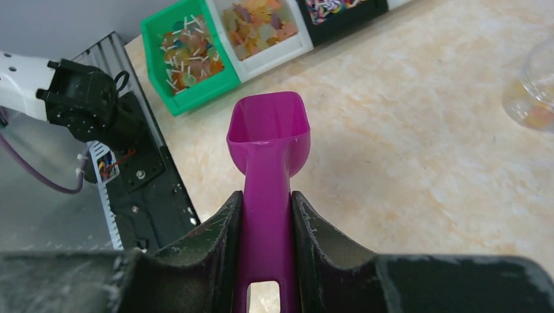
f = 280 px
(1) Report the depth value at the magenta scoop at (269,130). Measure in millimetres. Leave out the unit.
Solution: 236
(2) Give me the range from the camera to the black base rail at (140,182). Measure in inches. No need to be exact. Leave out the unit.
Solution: 17
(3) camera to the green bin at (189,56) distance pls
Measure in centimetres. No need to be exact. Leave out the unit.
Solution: 48
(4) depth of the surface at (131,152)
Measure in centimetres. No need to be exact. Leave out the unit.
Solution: 46
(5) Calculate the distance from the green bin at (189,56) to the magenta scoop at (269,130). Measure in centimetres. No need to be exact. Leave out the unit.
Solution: 32
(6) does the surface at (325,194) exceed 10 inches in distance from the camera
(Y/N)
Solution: Y.
